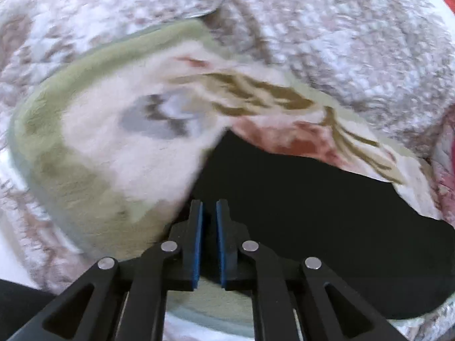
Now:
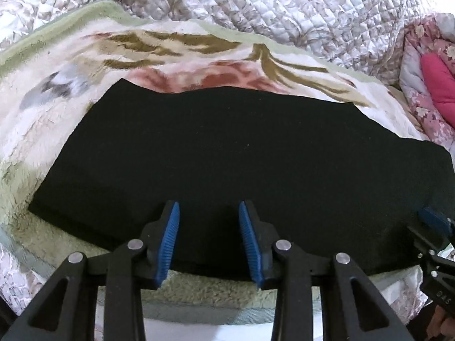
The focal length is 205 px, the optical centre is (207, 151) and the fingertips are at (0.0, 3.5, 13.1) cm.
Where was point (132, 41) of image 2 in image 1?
[232, 84]
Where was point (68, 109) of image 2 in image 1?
[187, 152]
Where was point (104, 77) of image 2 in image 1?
[214, 122]
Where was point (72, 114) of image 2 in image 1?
[191, 158]
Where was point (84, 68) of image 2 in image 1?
[194, 105]
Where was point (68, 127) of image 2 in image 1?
[189, 171]
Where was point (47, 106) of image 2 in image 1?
[166, 143]
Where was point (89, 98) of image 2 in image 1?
[203, 143]
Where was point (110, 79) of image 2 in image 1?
[218, 125]
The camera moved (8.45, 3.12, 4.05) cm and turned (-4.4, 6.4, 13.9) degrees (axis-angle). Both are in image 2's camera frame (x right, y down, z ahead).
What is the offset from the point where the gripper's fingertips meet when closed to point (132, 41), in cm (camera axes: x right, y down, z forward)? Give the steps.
Same point in image 1: (232, 84)
Lens distortion: too large to triangulate
Depth by eye ≈ 24.7 cm
Right of the camera ≈ -10.7 cm
Down from the camera ≈ -15.6 cm
From the fingertips = (right, down, depth) - fingertips = (-10.7, -15.6, 24.7) - (0.0, 3.5, 13.1) = (-10.7, -19.1, 11.6) cm
If I closed now, would that point be between the fingertips? no
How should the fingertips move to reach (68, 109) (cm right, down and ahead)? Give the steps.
Same point in image 1: (187, 152)
Lens distortion: too large to triangulate
Depth by eye ≈ 15.1 cm
Right of the camera ≈ -12.6 cm
Down from the camera ≈ -3.9 cm
From the fingertips = (right, down, depth) - fingertips = (-12.6, -3.9, 15.1) - (0.0, 3.5, 13.1) = (-12.6, -7.4, 2.0) cm
If I closed now, would that point be between the fingertips? no
